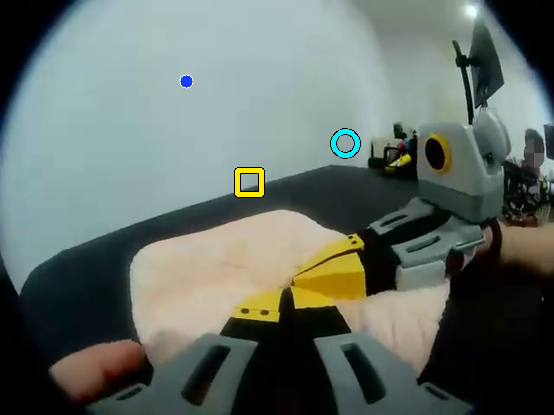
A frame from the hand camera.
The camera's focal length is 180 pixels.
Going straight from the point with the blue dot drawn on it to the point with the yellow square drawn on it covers 32.7 centimeters.
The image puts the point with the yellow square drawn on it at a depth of 50.8 centimeters.
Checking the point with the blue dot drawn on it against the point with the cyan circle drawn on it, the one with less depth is the point with the blue dot drawn on it.
